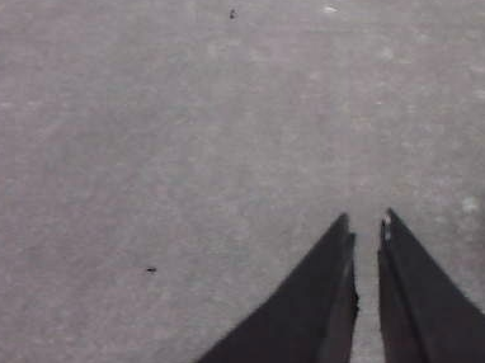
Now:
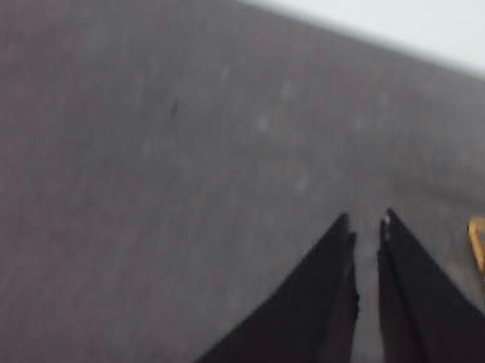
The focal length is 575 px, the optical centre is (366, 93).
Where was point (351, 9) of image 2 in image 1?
out of view
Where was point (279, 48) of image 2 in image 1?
out of view
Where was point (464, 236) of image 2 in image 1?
out of view
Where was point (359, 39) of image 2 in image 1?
out of view
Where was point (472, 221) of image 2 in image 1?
out of view
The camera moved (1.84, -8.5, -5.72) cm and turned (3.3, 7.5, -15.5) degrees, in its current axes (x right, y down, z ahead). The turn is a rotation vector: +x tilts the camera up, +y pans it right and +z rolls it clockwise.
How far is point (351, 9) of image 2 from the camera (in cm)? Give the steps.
Match in image 1: out of view, so can't triangulate
Estimated depth ≈ 75.7 cm
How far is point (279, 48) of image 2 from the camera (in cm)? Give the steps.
Match in image 1: out of view, so can't triangulate
Estimated depth ≈ 66.2 cm
